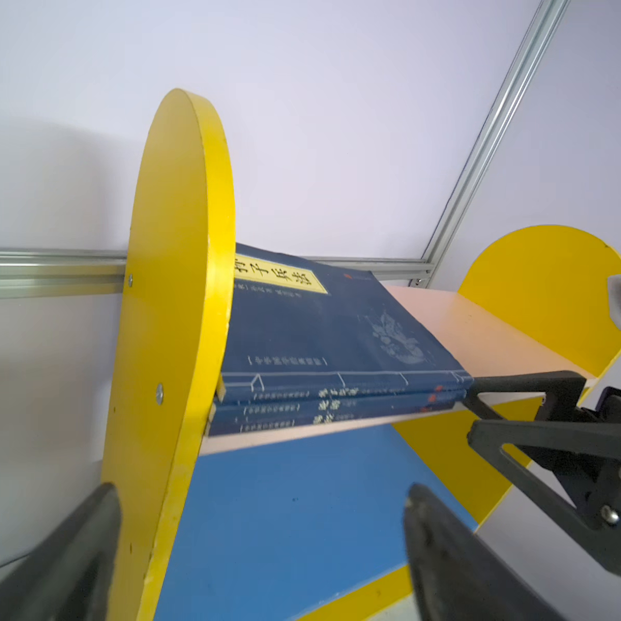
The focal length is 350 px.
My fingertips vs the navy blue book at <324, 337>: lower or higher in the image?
lower
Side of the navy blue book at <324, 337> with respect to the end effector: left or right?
right
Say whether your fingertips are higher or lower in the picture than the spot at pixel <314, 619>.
higher
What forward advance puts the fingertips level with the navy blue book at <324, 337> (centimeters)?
12
